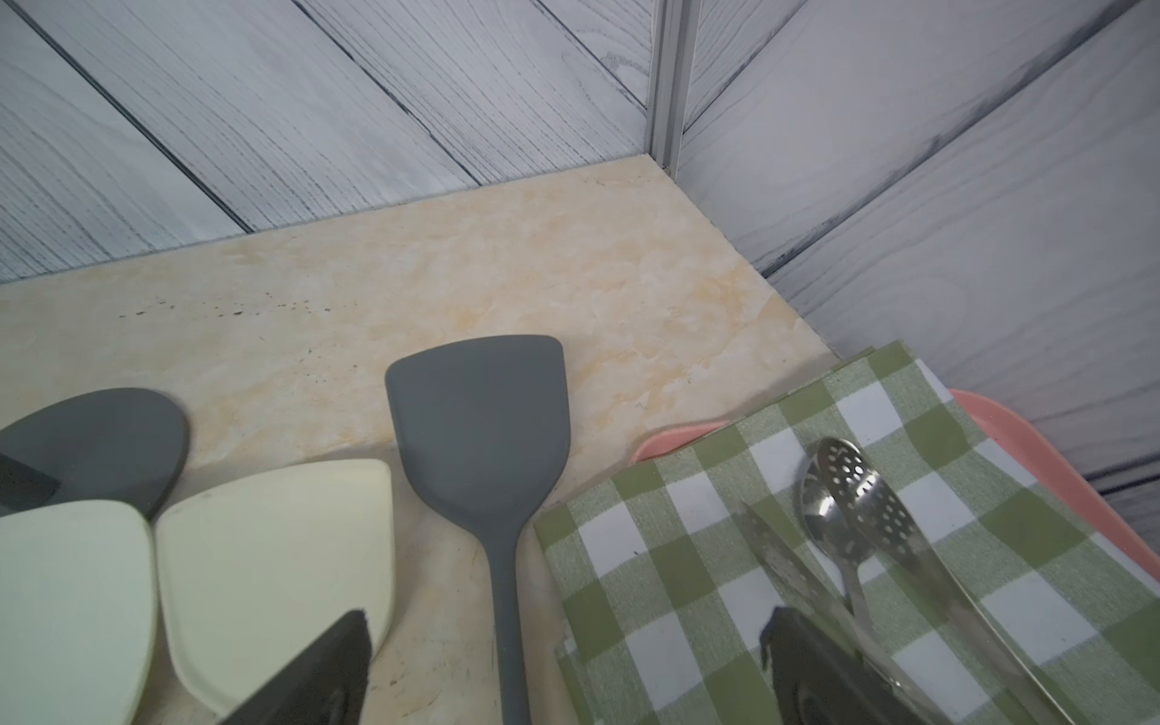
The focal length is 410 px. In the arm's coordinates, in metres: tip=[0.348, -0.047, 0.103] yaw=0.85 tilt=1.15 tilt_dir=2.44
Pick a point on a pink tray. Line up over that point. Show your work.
Pink tray: pixel (1004, 426)
Spot straight below the gripper: (582, 668)
Error right in the picture ≈ 0.203 m
Error up in the picture ≈ 0.090 m
Picture right, in the arm's axes = (cos(yaw), sin(yaw)) = (cos(0.85), sin(0.85)) = (0.660, 0.751)
Picture up, in the arm's axes = (-sin(yaw), cos(yaw)) = (-0.751, 0.660)
Move = error right × picture right + error up × picture up = 0.203 × (0.660, 0.751) + 0.090 × (-0.751, 0.660) = (0.066, 0.212) m
New position = tip + move = (0.348, -0.047) + (0.066, 0.212) = (0.414, 0.165) m
Distance to move = √(0.066² + 0.212²) = 0.222 m
Lined up to begin with (within 0.02 m)? 0.222 ≥ 0.02, so no
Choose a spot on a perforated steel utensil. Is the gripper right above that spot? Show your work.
Perforated steel utensil: pixel (853, 477)
Spot straight below the gripper: (582, 668)
Error right in the picture ≈ 0.125 m
Error up in the picture ≈ 0.067 m
Picture right, in the arm's axes = (cos(yaw), sin(yaw)) = (cos(0.85), sin(0.85)) = (0.660, 0.751)
Picture up, in the arm's axes = (-sin(yaw), cos(yaw)) = (-0.751, 0.660)
Move = error right × picture right + error up × picture up = 0.125 × (0.660, 0.751) + 0.067 × (-0.751, 0.660) = (0.032, 0.138) m
New position = tip + move = (0.348, -0.047) + (0.032, 0.138) = (0.380, 0.091) m
Distance to move = √(0.032² + 0.138²) = 0.142 m
Lined up (within 0.02 m)? 0.142 ≥ 0.02, so no
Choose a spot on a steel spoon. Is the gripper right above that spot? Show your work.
Steel spoon: pixel (831, 520)
Spot straight below the gripper: (582, 668)
Error right in the picture ≈ 0.111 m
Error up in the picture ≈ 0.051 m
Picture right, in the arm's axes = (cos(yaw), sin(yaw)) = (cos(0.85), sin(0.85)) = (0.660, 0.751)
Picture up, in the arm's axes = (-sin(yaw), cos(yaw)) = (-0.751, 0.660)
Move = error right × picture right + error up × picture up = 0.111 × (0.660, 0.751) + 0.051 × (-0.751, 0.660) = (0.035, 0.117) m
New position = tip + move = (0.348, -0.047) + (0.035, 0.117) = (0.383, 0.070) m
Distance to move = √(0.035² + 0.117²) = 0.122 m
Lined up (within 0.02 m)? 0.122 ≥ 0.02, so no
